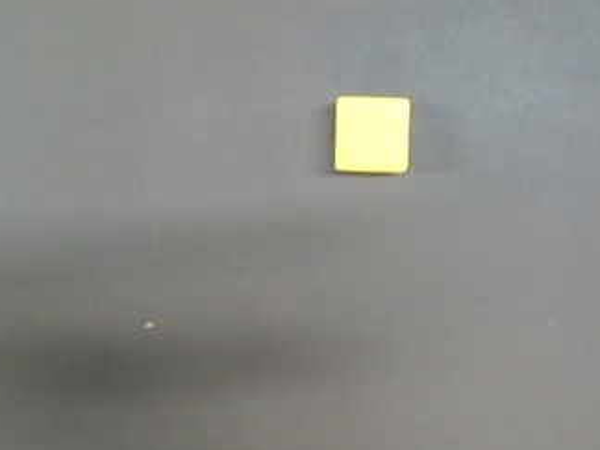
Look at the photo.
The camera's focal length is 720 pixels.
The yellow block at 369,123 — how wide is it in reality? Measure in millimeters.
50 millimeters.
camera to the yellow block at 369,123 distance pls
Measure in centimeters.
49 centimeters.
